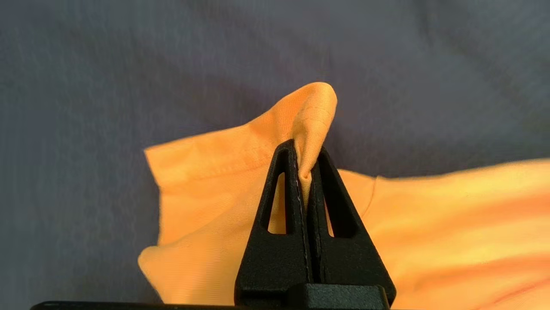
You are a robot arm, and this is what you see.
- Where in the image can you see the garment?
- (429, 223)
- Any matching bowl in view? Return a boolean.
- false
- How far does the camera sit from the spot at (174, 75)? Measure in mm.
- The spot at (174, 75) sits about 166 mm away.
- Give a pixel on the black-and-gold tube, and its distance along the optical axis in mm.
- The camera can't see the black-and-gold tube from here.
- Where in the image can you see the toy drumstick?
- There isn't a toy drumstick in this view.
- What is the distance between the camera and the spot at (215, 38)? Measure in mm.
- Its depth is about 172 mm.
